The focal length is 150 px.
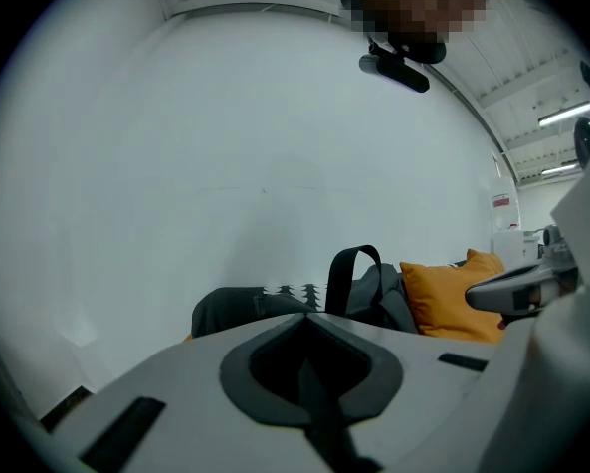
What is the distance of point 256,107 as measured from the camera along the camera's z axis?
42.6 cm

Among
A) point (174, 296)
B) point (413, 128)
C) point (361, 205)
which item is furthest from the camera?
point (413, 128)

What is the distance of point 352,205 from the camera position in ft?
1.501

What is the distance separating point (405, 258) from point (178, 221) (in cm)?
75.7

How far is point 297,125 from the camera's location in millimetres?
449

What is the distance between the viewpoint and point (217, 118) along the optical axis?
39.8 cm

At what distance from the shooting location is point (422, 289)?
31.2 centimetres

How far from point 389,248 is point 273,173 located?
45.9 centimetres

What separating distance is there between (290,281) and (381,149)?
619 millimetres

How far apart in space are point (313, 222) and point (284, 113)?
1.326ft

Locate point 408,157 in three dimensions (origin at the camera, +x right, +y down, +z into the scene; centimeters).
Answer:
(52.2, -37.4, 54.9)

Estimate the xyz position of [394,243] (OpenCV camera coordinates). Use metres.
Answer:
(0.359, 0.023, 0.479)

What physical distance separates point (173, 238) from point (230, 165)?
257mm

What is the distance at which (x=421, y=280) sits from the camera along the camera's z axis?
321 millimetres

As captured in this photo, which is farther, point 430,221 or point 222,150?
point 430,221

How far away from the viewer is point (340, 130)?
0.483m

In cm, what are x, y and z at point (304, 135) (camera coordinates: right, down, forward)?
(3.0, -33.7, 45.0)

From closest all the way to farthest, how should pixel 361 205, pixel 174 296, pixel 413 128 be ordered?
pixel 174 296
pixel 361 205
pixel 413 128

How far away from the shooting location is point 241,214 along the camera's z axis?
0.393m

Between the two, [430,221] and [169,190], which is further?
[430,221]

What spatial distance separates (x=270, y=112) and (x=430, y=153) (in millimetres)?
853

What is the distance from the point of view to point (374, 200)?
1.565ft
